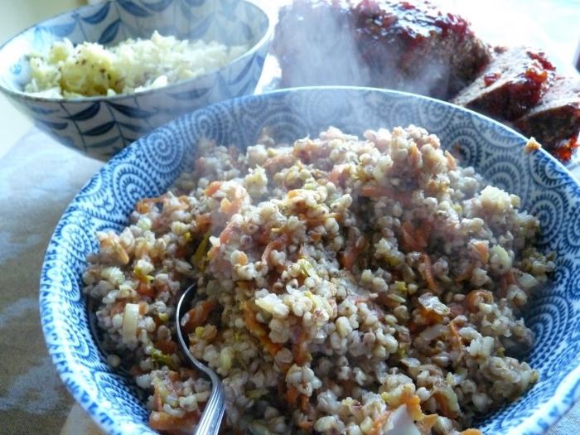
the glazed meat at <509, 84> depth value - 46 centimeters
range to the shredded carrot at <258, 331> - 33 centimeters
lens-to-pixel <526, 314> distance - 35 centimeters
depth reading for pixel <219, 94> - 43 centimeters
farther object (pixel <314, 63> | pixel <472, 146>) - Pixel <314, 63>
